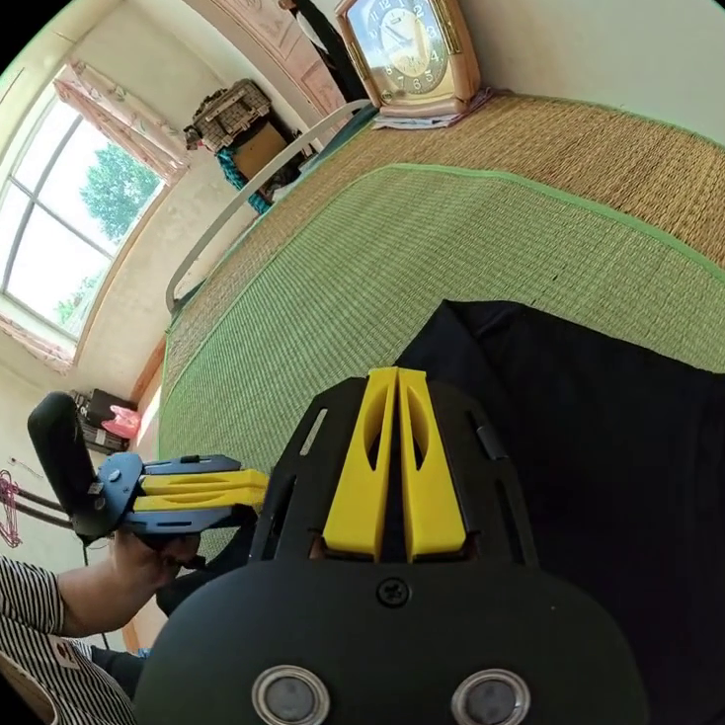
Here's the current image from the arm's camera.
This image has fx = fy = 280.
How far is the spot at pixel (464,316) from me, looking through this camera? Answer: 0.171 m.
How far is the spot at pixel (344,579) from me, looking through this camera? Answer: 0.045 m.
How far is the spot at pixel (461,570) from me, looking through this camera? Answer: 0.044 m.
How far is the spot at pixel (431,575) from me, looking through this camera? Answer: 0.044 m.
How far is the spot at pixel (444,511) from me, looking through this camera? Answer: 0.062 m.
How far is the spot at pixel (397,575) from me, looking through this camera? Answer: 0.045 m.
